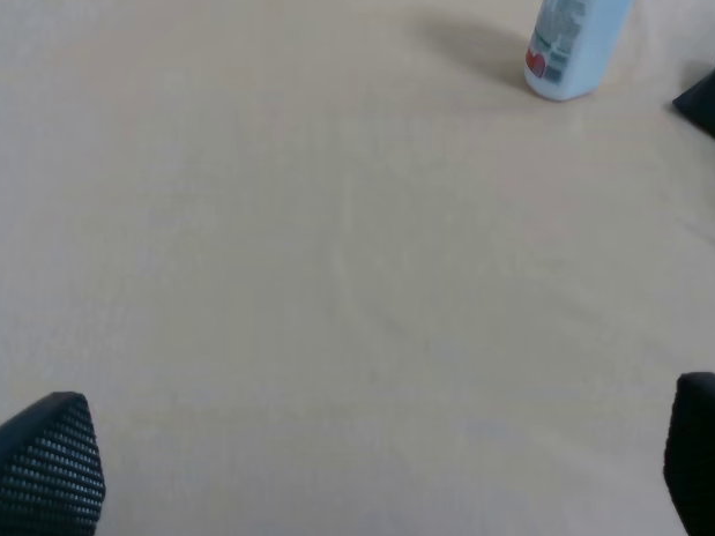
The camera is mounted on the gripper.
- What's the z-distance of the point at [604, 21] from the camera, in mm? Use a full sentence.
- From the lens, the point at [604, 21] is about 445 mm away.
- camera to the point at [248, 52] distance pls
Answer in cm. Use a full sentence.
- The distance between the lens and the point at [248, 52] is 52.4 cm.
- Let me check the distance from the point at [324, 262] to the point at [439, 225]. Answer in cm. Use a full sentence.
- The actual distance between the point at [324, 262] and the point at [439, 225] is close to 7.7 cm.
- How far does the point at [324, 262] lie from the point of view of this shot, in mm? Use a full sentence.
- The range from the camera to the point at [324, 262] is 424 mm.
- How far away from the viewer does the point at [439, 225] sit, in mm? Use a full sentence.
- The point at [439, 225] lies at roughly 442 mm from the camera.
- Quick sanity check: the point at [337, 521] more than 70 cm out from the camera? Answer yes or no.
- no
